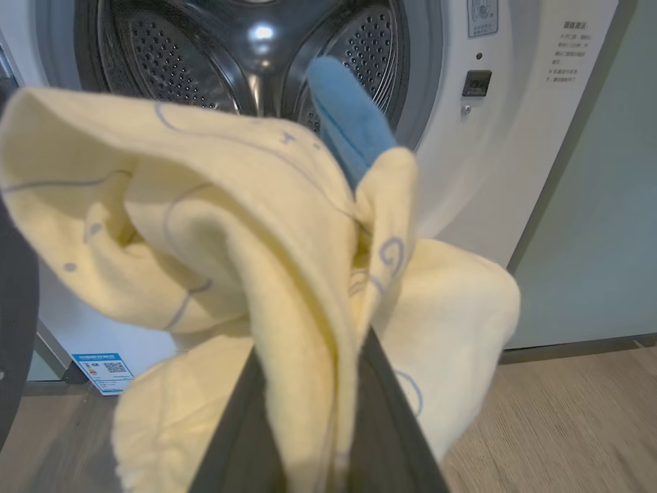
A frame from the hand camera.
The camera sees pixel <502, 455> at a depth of 0.508 meters.
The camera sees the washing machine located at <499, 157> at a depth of 0.327 meters.
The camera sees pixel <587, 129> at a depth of 0.316 meters.
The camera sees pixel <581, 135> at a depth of 0.320 meters.
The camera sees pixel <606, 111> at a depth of 0.307 meters.
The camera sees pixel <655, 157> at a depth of 0.345 meters.
